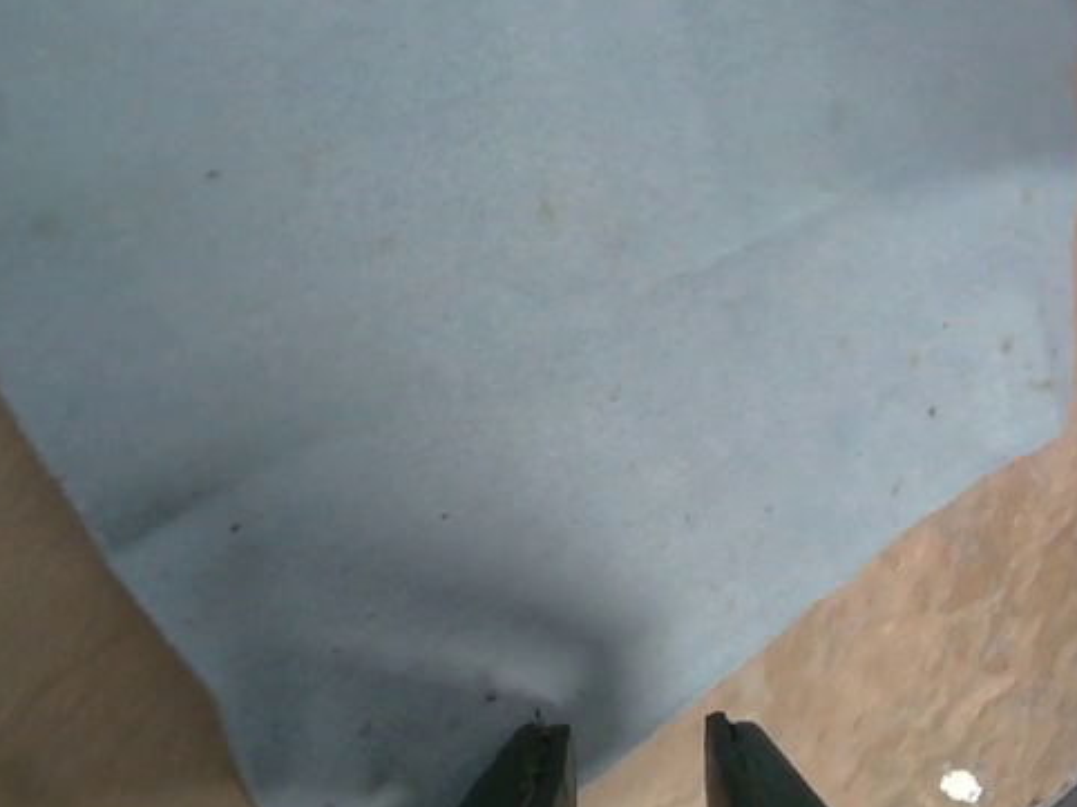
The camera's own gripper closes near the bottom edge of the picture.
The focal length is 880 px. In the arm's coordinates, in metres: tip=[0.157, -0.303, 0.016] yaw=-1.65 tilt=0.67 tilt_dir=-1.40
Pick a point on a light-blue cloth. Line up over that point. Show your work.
Light-blue cloth: pixel (490, 309)
Going straight down, the gripper lands at: (596, 735)
Offset right in the image: about -0.010 m
Offset up in the image: about 0.050 m
Image right, in the arm's axes = (cos(yaw), sin(yaw)) = (cos(-1.65), sin(-1.65)) = (-0.079, -0.997)
Image up, in the arm's axes = (-sin(yaw), cos(yaw)) = (0.997, -0.079)
Move = offset right * image right + offset up * image up = -0.010 * (-0.079, -0.997) + 0.050 * (0.997, -0.079) = (0.051, 0.006) m
Goal = tip + move = (0.157, -0.303) + (0.051, 0.006) = (0.208, -0.297) m
Distance to move = sqrt(0.051^2 + 0.006^2) = 0.051 m
Lined up before moving (within 0.02 m)? 0.051 >= 0.02, so no
